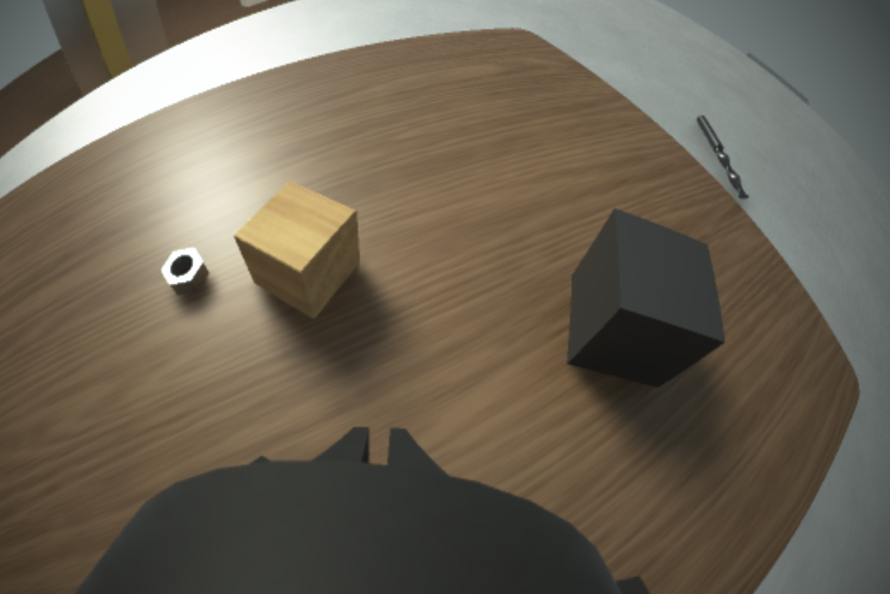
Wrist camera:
the nut at <183, 264> left-right relation to gripper	Left
Hand cam up/down from the gripper axis for the nut at <183, 264>	Up
fingers to the block at <300, 247> forward along the approach axis	21 mm
fingertip offset to the cube at <642, 302>	78 mm right, then 43 mm up, then 1 mm forward
Wrist image vertical direction from the tool axis for the drill bit at <720, 155>	Up
TCP aim correction toward the block at <300, 247>	25 mm left, then 55 mm up
side shift to align with the drill bit at <720, 155>	235 mm right
lateral move to align with point <517, 74>	85 mm right
